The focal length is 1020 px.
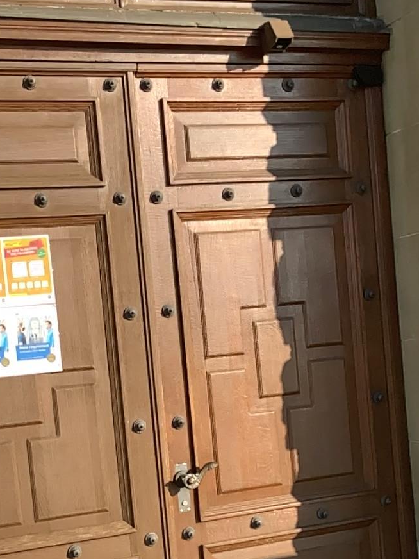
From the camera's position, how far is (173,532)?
183 inches

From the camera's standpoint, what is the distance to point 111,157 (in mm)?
4640

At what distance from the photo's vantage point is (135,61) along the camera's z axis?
472cm

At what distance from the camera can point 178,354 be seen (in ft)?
15.5

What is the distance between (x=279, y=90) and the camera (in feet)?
16.4

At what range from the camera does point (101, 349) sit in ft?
15.1

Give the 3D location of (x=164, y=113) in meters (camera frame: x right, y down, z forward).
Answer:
(-0.21, -0.74, 4.74)

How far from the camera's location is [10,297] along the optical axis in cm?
441

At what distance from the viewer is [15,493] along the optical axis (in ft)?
14.4

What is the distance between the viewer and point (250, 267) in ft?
15.9
